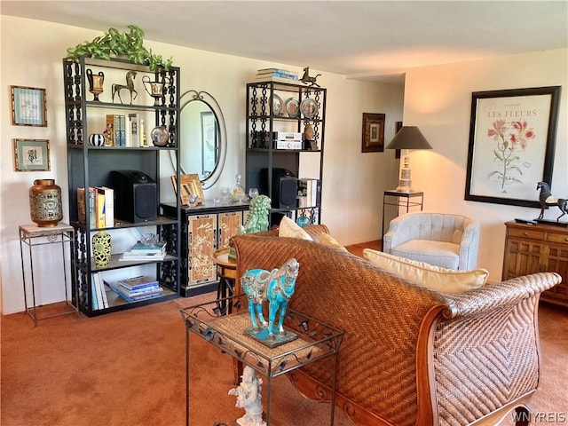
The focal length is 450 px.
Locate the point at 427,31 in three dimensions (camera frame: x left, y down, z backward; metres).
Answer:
(-1.09, -1.38, -3.46)

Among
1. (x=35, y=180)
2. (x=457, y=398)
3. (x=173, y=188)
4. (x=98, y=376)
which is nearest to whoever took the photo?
(x=457, y=398)

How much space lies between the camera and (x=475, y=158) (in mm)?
4664

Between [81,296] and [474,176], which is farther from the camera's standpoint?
[474,176]

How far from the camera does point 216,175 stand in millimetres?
4594

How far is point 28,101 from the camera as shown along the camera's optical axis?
341cm

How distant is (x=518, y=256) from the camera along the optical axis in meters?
3.99

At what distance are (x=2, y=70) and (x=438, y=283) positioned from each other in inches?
132

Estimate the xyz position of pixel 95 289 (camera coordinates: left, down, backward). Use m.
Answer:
(1.46, 0.60, -3.52)

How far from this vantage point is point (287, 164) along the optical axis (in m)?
5.12

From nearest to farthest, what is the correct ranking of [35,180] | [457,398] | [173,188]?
1. [457,398]
2. [35,180]
3. [173,188]

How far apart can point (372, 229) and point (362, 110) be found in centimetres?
167

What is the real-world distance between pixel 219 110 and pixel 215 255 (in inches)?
78.8

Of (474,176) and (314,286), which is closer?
(314,286)

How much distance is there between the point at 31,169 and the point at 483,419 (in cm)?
340

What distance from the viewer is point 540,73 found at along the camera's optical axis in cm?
416

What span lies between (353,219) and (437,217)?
185 cm

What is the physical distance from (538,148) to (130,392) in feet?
12.9

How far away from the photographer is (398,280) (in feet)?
5.47

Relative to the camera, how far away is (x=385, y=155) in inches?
254

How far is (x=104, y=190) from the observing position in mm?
3518

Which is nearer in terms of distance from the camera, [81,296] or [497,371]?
[497,371]

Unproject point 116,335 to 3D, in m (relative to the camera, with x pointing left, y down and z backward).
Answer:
(1.18, 0.86, -3.20)
